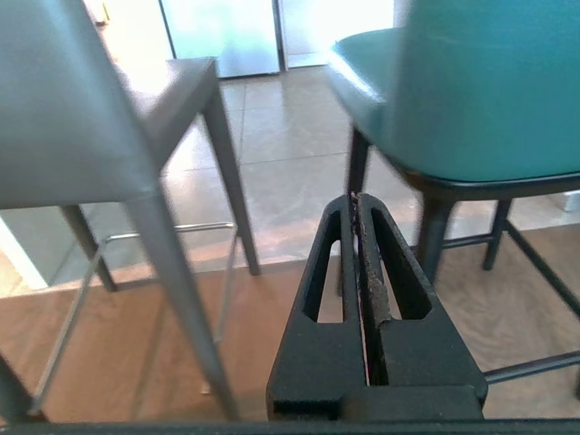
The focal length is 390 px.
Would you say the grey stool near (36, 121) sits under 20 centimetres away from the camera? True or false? false
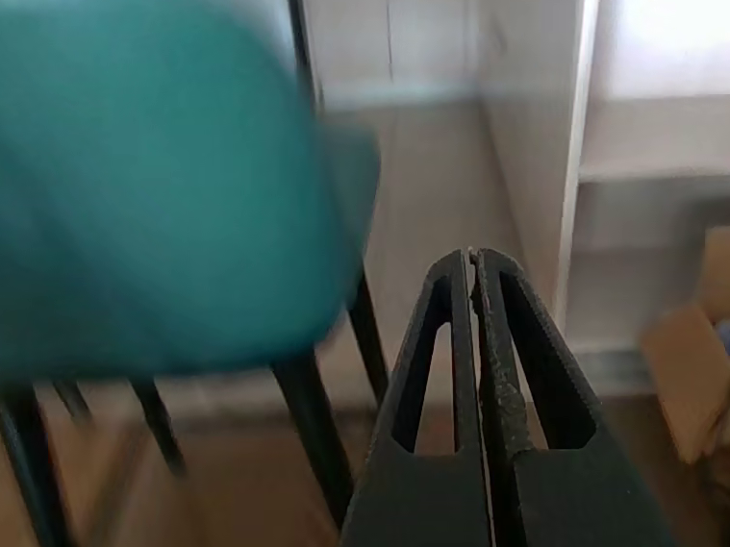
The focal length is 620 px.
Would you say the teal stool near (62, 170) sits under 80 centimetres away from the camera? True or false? true
